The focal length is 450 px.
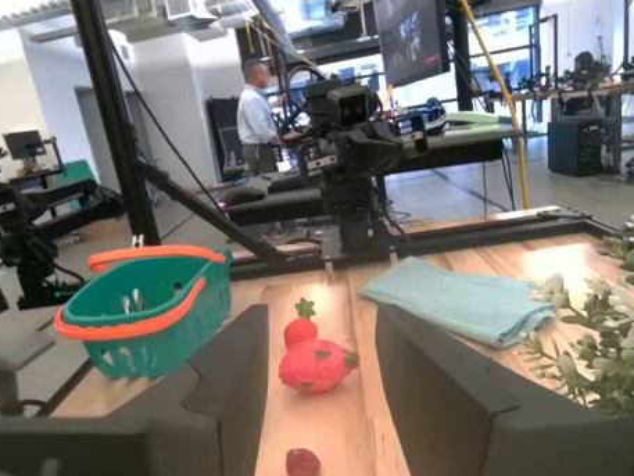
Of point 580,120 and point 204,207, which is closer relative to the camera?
point 204,207

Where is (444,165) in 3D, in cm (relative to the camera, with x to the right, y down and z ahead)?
(29.4, -16.7, 106.4)

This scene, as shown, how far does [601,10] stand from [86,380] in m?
4.826

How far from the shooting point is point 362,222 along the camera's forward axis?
0.765 m

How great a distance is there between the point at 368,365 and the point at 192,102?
16.360ft

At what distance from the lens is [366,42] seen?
4.847 meters

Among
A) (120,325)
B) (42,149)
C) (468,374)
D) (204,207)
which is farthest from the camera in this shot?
(42,149)

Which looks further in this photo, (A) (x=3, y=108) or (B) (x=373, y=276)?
(A) (x=3, y=108)

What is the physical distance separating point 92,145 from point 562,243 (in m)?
5.037

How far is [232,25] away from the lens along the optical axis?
4.894 metres

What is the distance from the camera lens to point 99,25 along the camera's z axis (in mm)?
660

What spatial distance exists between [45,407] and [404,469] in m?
0.392

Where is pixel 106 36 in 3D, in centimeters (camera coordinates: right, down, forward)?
(-32.5, -31.0, 67.0)

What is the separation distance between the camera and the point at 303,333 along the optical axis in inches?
19.92

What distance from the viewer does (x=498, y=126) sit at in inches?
40.27

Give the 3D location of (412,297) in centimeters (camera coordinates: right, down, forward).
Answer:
(12.2, 7.7, 58.7)

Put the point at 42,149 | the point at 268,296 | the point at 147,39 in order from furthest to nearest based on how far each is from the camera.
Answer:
the point at 147,39
the point at 42,149
the point at 268,296

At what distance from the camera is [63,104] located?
175.65 inches

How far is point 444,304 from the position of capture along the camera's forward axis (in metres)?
0.557

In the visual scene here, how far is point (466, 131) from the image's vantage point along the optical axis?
103.1 cm

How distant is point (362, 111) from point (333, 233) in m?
0.307

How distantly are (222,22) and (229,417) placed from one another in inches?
215.34
